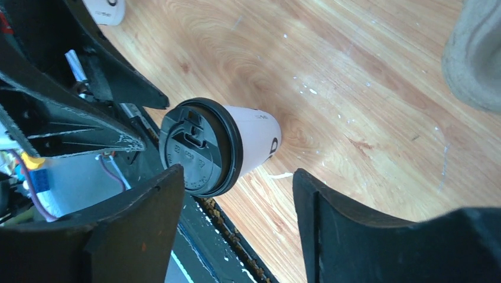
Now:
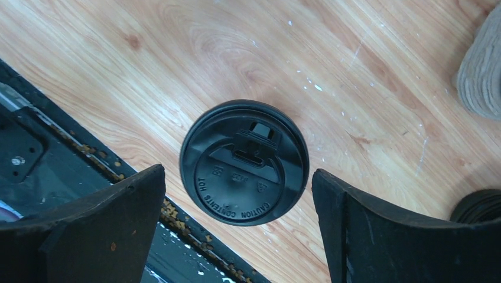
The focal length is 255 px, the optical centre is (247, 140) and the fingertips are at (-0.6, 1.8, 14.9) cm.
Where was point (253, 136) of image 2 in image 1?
[191, 122]
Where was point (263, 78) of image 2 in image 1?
[266, 86]
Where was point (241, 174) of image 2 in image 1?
[190, 152]
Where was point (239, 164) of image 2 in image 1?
[188, 144]
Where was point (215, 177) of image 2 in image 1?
[176, 153]
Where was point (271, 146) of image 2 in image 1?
[202, 130]
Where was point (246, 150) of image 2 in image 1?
[191, 133]
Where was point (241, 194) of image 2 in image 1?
[191, 168]
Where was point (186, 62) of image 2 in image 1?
[215, 79]
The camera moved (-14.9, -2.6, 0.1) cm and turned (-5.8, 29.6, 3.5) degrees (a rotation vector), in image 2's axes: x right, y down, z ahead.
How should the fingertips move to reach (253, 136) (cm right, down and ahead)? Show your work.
Same point in image 1: (191, 122)
Lens distortion: small
Corrected for the turn = (191, 122) rotated by (5.8, -29.6, -3.5) degrees = (13, 95)
Shift in x = 13 - 253 = -240 px
Pixels from centre = 13 - 247 = -234 px
Depth = (focal length * move right - pixels from centre * move ahead) / shift = (255 * (-14.9) - (-234) * 0.1) / (-240) = (-3799.5 - (-23.4)) / (-240) = -3776.1 / (-240) = 15.7 cm
Right of the camera = (x - centre x) * depth / focal length = (253 - 247) * 15.7 / 255 = 0.4 cm
Down from the camera = (y - centre y) * depth / focal length = (136 - 140) * 15.7 / 255 = -0.2 cm
From the fingertips = (right, down, depth) - fingertips = (0.4, -0.2, 15.7) - (-0.6, 1.8, 14.9) = (1.0, -2.0, 0.8) cm
Between the fingers? no
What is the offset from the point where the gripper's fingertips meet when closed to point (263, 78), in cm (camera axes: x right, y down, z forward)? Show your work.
Same point in image 1: (266, 86)
Lens distortion: small
Corrected for the turn = (266, 86) rotated by (5.8, -29.6, -3.5) degrees = (120, 53)
Shift in x = 120 - 263 = -143 px
Pixels from centre = 120 - 247 = -127 px
Depth = (focal length * move right - pixels from centre * move ahead) / shift = (255 * (-14.9) - (-127) * 0.1) / (-143) = (-3799.5 - (-12.7)) / (-143) = -3786.8 / (-143) = 26.5 cm
Right of the camera = (x - centre x) * depth / focal length = (263 - 247) * 26.5 / 255 = 1.7 cm
Down from the camera = (y - centre y) * depth / focal length = (78 - 140) * 26.5 / 255 = -6.4 cm
From the fingertips = (right, down, depth) - fingertips = (1.7, -6.4, 26.5) - (-0.6, 1.8, 14.9) = (2.3, -8.2, 11.6) cm
Between the fingers? no
